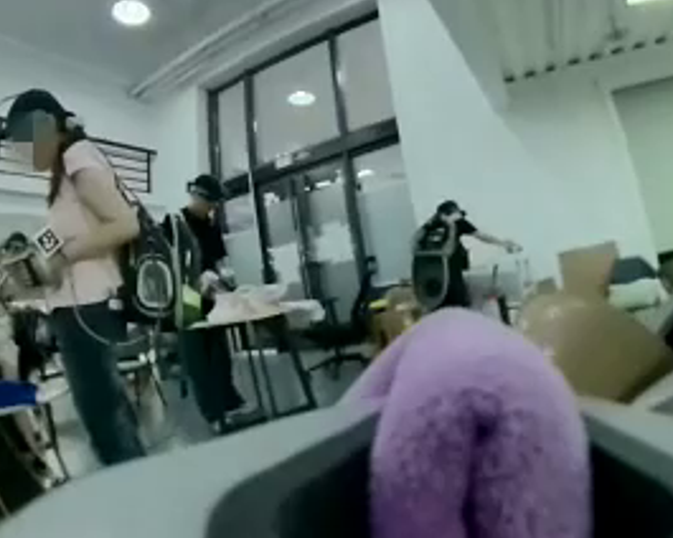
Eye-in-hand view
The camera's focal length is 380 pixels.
Prompt: Q: distance between the spot at pixel (x=547, y=252) and the cloth located at (x=481, y=478)? I need it in metres.
Response: 3.99 meters.

Prompt: How far away from the viewer does the spot at pixel (x=636, y=290) sit? I need it in metres.
Response: 2.67 meters.

Prompt: In this image, which is closer: the cloth located at (x=481, y=478) or the spot at pixel (x=623, y=145)?
Response: The cloth located at (x=481, y=478).

Prompt: Which object, the spot at pixel (x=471, y=13) or the spot at pixel (x=275, y=34), has more distance to the camera?
Response: The spot at pixel (x=275, y=34).

Prompt: For the spot at pixel (x=547, y=252) and the spot at pixel (x=331, y=59), whose distance to the camera is larger?
Response: The spot at pixel (x=331, y=59).

Prompt: Can you tell how far the spot at pixel (x=209, y=8) is from the camera? I need it in metres.
Response: 5.25 meters.

Prompt: how far is it the spot at pixel (x=209, y=8) to the spot at pixel (x=471, y=13)
I need it in metres.
Response: 4.92 meters.

Prompt: How far apart, point to point, are the spot at pixel (x=636, y=290) and the spot at pixel (x=275, y=34)? I need it in metres.
Response: 5.60 meters.

